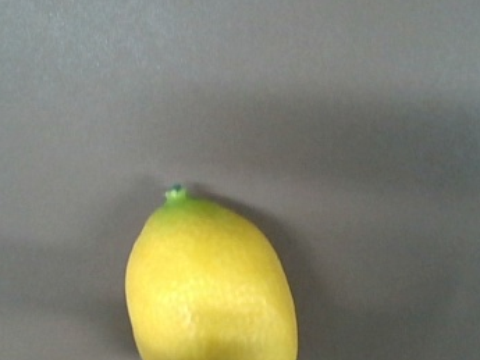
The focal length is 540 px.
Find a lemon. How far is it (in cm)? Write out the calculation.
Location: (210, 305)
Endpoints: (131, 323), (287, 280)
Apparent span = √((287 - 131)² + (323 - 280)²) = 162 px
Actual span ≈ 5.8 cm
Distance = focal length × actual span / apparent span = 540 × 5.8 / 162 = 19.3 cm
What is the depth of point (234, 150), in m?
0.221
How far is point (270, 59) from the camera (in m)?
0.211
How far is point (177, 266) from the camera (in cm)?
18.4
